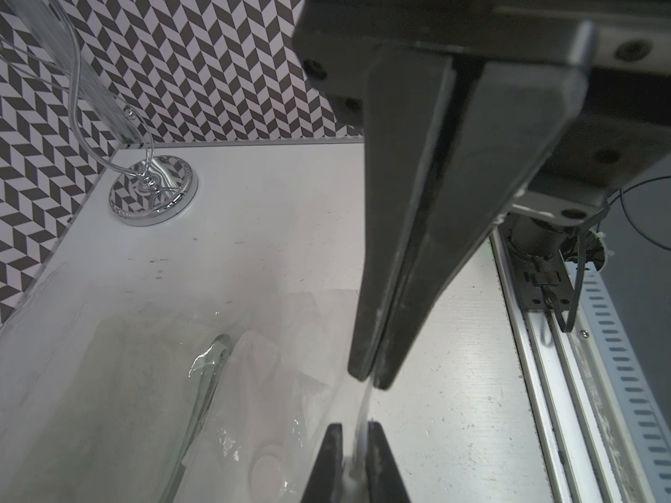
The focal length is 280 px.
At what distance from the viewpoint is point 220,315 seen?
36.9cm

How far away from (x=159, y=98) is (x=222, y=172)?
8.35 inches

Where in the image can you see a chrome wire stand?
(154, 192)

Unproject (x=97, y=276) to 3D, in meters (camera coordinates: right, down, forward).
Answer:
(-0.360, 0.037, 0.417)

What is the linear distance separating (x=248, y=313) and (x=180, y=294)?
0.11 metres

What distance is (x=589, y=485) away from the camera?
264 millimetres

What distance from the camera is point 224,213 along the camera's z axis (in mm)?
466

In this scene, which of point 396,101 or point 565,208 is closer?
point 396,101

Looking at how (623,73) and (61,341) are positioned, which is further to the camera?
(61,341)

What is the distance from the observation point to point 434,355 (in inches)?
13.13

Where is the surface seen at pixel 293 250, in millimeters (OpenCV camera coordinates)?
(-62, 0, 421)

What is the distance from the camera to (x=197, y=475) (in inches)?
10.91

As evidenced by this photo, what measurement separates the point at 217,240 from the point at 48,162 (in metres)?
0.33

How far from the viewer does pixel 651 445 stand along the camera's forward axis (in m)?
0.27

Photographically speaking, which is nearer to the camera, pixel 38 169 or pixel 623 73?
pixel 623 73

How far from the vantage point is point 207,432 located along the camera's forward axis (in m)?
0.29

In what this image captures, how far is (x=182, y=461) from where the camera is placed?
11.14 inches

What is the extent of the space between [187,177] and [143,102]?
218 millimetres
